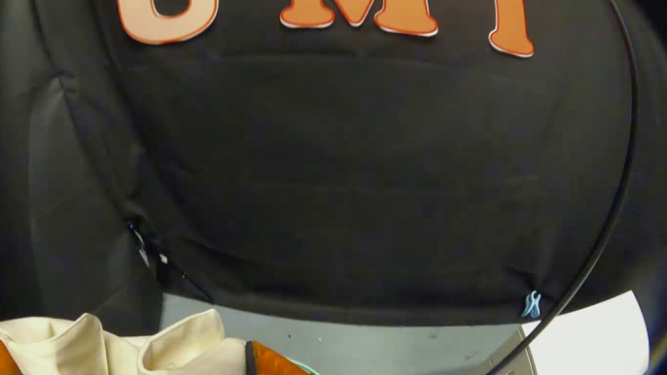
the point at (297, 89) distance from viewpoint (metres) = 0.70
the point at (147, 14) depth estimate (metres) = 0.57
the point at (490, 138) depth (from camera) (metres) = 0.76
